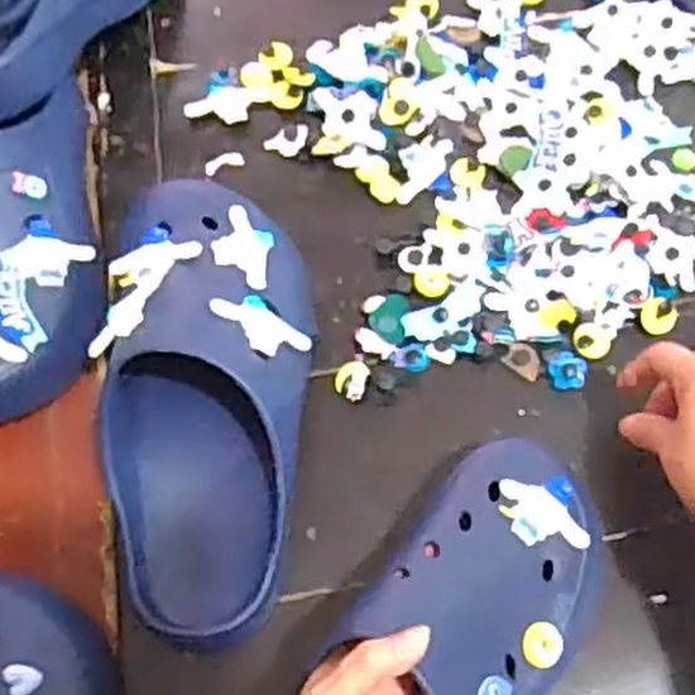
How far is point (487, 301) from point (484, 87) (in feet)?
0.603

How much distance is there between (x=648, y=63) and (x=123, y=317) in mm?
432

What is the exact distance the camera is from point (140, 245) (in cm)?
62.1

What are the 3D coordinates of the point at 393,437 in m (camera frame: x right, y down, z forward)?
(0.032, 0.061, 0.614)

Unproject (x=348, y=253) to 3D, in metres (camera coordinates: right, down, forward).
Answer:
(0.003, -0.066, 0.672)

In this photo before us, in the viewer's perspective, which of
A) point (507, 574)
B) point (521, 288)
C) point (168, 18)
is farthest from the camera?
point (168, 18)

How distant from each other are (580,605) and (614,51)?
1.413 feet

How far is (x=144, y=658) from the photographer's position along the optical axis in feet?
1.863

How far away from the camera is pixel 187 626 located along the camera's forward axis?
0.535m

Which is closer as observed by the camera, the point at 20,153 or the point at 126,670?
the point at 126,670

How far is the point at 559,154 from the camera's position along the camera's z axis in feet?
2.210

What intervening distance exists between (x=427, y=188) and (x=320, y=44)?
14.6 cm

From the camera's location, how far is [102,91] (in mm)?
757

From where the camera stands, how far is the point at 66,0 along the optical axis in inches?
26.92

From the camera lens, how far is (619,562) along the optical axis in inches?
21.77

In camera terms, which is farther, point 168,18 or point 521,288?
point 168,18

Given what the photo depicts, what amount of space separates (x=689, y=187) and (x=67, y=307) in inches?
17.11

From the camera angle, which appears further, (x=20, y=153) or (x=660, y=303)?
(x=20, y=153)

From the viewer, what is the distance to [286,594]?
0.568 metres

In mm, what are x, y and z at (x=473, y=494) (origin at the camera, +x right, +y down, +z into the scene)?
(74, 86, 525)

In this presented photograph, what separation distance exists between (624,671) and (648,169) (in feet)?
1.154

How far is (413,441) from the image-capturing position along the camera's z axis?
0.612 metres

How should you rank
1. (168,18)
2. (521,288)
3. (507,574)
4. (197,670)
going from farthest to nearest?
(168,18), (521,288), (197,670), (507,574)
